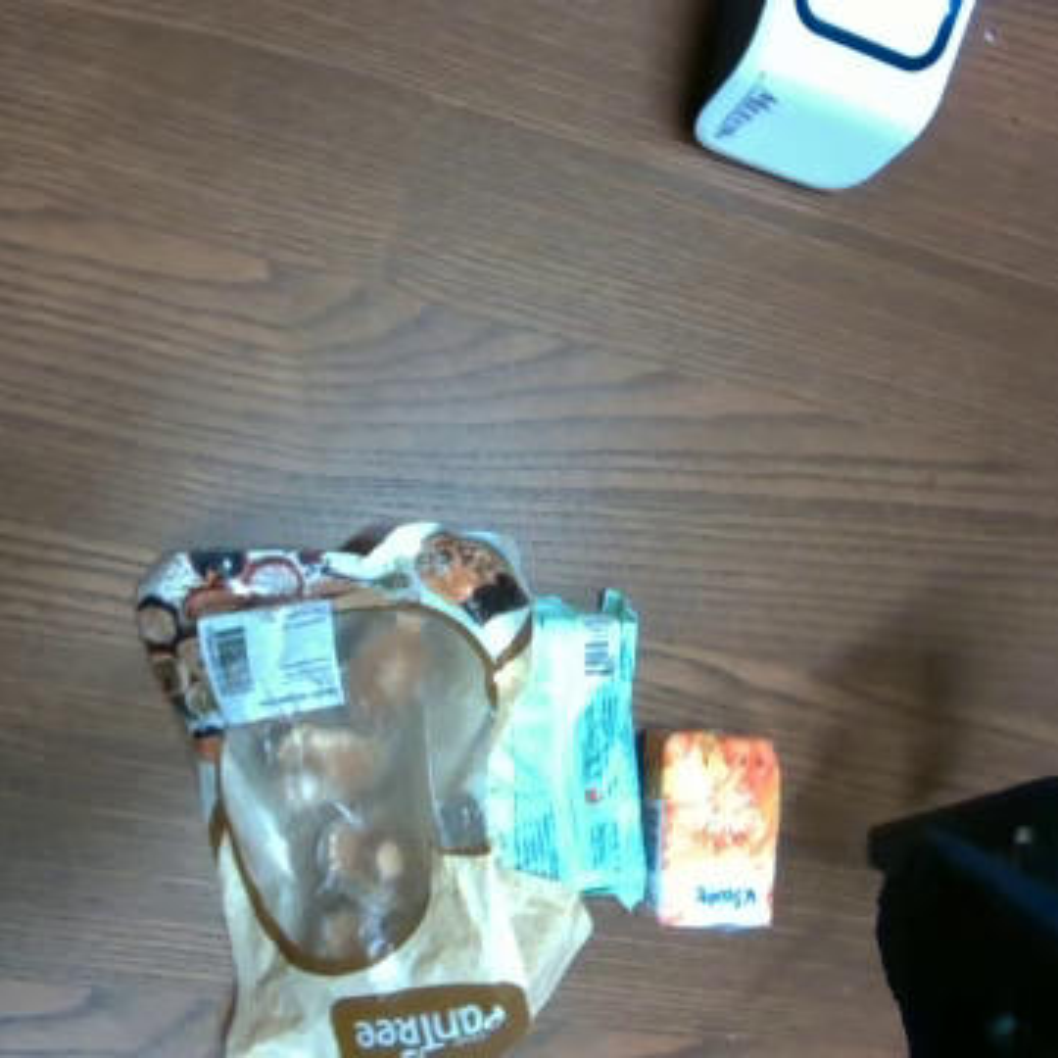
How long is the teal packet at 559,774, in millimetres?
109

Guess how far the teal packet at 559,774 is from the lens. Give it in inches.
14.7

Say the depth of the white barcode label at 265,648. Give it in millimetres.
341

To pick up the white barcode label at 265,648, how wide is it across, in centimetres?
4.6

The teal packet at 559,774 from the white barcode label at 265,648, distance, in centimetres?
12.6

